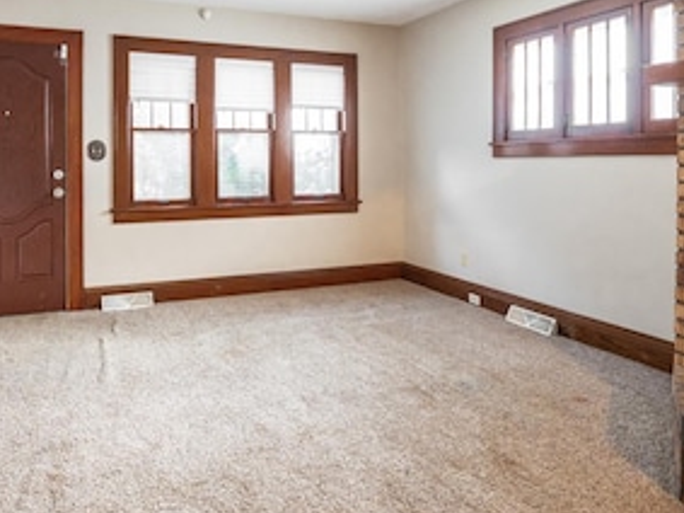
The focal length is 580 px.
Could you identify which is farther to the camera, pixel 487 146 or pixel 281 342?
pixel 487 146

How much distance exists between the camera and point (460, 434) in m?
2.90

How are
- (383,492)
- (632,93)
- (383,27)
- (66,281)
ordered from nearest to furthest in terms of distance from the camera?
1. (383,492)
2. (632,93)
3. (66,281)
4. (383,27)

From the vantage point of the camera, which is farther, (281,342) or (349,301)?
(349,301)

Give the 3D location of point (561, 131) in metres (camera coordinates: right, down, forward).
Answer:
(1.56, -0.94, 4.26)

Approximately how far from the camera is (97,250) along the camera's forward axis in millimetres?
4809

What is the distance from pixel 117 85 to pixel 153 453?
3270mm

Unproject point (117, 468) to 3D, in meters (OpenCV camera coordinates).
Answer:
(-0.94, 0.84, 2.46)

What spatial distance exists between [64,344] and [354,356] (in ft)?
6.50

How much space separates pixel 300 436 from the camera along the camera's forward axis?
280 centimetres

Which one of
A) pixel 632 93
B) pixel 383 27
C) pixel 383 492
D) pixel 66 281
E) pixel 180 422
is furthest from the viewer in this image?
pixel 383 27

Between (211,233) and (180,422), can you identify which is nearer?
(180,422)

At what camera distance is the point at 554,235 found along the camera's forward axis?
443 cm

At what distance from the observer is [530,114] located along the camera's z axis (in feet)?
15.0

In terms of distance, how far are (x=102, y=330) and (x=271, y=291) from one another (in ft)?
5.68

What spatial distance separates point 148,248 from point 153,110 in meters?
1.23

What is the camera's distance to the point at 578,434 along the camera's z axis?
9.62 feet

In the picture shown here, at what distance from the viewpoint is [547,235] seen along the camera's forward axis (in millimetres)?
4489

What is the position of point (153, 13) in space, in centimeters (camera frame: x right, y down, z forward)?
(-168, -216, 469)

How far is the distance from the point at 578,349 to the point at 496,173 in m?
1.50

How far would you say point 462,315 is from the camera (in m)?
4.92

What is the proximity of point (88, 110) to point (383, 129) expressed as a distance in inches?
115

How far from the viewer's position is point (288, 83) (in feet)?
17.8
